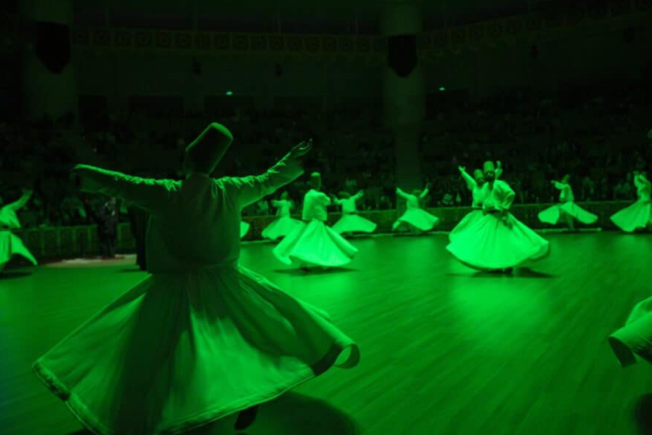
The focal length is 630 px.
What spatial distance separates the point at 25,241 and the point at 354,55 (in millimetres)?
17329

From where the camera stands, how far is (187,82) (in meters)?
29.1

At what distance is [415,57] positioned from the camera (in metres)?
27.5

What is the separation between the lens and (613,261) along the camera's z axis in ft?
35.5

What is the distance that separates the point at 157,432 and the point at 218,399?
0.30 metres

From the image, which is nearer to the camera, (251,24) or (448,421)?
(448,421)

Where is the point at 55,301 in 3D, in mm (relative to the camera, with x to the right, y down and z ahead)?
(-3598, 1121, 8358)

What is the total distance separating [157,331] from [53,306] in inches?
218

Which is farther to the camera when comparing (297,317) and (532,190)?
(532,190)

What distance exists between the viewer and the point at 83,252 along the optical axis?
53.5ft

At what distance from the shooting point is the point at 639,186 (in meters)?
16.6

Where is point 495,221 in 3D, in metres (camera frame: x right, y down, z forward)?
(2.64, 0.07, 9.74)

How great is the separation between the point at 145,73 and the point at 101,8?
131 inches

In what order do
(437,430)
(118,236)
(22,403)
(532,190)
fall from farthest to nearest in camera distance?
(532,190)
(118,236)
(22,403)
(437,430)

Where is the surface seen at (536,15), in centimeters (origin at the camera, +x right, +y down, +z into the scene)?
(845, -810, 2514)

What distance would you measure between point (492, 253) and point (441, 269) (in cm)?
120

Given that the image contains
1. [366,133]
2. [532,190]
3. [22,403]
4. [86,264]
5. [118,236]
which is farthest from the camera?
[366,133]

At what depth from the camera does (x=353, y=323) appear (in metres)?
6.32

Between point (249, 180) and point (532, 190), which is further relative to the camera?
point (532, 190)

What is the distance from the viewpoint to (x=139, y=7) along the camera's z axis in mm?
26757

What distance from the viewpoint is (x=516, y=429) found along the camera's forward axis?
319cm

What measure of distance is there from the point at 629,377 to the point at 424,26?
27.7 metres

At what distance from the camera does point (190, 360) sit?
117 inches
